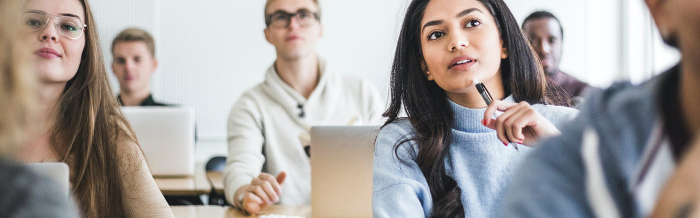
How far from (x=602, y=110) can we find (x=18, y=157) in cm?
53

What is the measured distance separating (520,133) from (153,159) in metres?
2.11

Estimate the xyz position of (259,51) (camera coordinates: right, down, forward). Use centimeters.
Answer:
(-68, -43, 528)

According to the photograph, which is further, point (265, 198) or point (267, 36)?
point (267, 36)

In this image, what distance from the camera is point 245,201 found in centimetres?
228

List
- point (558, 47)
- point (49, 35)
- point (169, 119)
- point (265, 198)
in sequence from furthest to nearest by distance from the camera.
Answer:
point (558, 47), point (169, 119), point (265, 198), point (49, 35)

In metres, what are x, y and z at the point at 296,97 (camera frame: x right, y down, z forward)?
(-0.25, -0.06, 3.31)

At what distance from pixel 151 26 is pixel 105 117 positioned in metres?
3.67

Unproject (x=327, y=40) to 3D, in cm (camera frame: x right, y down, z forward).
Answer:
(-17, -52, 536)

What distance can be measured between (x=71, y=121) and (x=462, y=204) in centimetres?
93

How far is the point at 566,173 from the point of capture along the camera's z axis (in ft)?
2.15

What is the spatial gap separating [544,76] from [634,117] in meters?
1.26

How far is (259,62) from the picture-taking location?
5293mm

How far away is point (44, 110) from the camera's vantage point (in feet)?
5.38

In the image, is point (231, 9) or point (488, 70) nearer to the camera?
point (488, 70)

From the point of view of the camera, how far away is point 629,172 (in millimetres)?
610

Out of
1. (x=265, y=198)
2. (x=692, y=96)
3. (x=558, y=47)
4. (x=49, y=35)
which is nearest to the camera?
(x=692, y=96)

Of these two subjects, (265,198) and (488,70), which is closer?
(488,70)

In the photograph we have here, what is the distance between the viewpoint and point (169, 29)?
520 centimetres

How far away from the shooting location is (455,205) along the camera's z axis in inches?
61.3

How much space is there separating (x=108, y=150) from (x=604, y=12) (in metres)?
4.86

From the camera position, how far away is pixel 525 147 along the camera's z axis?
166 centimetres

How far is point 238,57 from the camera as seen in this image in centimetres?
526
